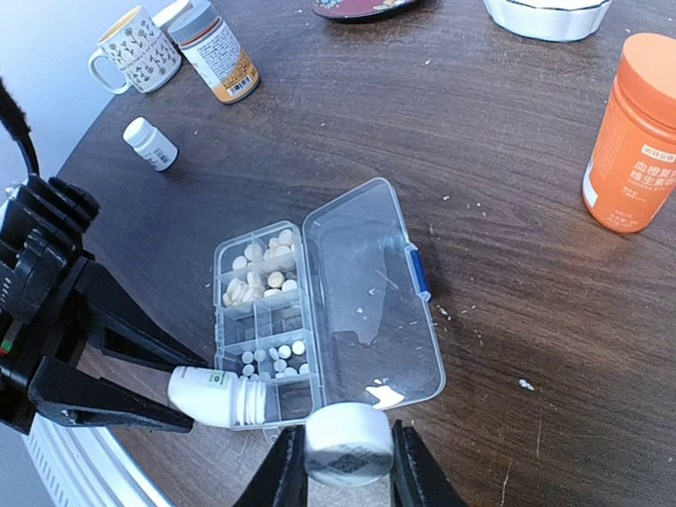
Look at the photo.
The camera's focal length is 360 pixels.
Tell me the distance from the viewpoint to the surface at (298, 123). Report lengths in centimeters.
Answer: 30.4 centimeters
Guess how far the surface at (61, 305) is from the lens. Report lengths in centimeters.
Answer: 12.2 centimeters
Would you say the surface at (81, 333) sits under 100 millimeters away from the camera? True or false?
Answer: False
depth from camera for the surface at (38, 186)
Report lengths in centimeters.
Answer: 7.3 centimeters
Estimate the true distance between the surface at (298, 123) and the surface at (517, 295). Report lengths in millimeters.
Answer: 229 millimeters
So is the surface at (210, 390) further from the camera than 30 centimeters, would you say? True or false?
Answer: False
